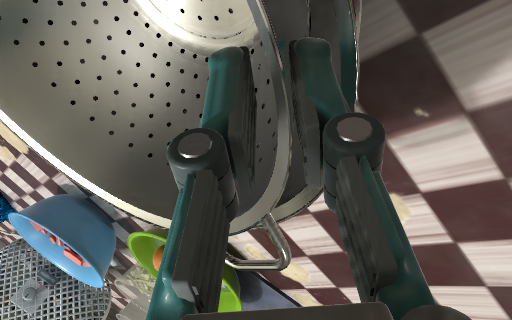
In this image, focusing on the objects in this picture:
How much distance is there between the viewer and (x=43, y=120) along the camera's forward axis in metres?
0.278

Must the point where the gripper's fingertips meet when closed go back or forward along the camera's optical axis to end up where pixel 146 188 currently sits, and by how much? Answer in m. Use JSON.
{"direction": "forward", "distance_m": 0.133}

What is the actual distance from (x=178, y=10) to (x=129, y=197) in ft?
0.408

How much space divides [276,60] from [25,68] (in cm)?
22.4

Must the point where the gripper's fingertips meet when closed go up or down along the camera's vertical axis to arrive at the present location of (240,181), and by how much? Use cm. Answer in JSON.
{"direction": "down", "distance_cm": 2.6}

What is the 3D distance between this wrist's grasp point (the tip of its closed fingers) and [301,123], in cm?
2.8

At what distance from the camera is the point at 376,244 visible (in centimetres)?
7.9

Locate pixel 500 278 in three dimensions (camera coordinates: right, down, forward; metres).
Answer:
(0.204, 0.099, 0.349)

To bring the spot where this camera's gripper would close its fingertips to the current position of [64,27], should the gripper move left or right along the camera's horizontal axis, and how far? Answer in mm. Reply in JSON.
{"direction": "left", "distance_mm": 133}

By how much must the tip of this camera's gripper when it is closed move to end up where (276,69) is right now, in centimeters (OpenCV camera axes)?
(0.0, -0.6, -1.5)

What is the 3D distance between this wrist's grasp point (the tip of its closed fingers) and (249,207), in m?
0.069

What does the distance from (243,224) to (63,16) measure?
0.192 m

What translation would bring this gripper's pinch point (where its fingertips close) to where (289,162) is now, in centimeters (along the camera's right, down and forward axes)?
(0.6, 2.0, 0.8)

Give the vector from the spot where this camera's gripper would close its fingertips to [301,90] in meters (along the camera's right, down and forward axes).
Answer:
(0.007, 0.000, -0.019)

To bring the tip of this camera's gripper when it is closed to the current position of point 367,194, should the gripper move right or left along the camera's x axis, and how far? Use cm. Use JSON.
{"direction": "right", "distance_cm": 1.8}

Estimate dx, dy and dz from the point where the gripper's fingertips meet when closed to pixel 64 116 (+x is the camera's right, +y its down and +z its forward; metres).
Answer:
(-0.135, -0.010, 0.149)

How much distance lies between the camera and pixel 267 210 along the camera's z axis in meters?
0.175

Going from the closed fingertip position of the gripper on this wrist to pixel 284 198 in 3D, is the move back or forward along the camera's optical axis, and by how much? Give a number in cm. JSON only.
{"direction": "forward", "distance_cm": 7.1}

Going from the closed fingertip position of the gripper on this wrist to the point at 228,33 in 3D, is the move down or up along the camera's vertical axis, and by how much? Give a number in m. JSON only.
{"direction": "up", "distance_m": 0.060}

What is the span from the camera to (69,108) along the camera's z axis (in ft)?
0.937
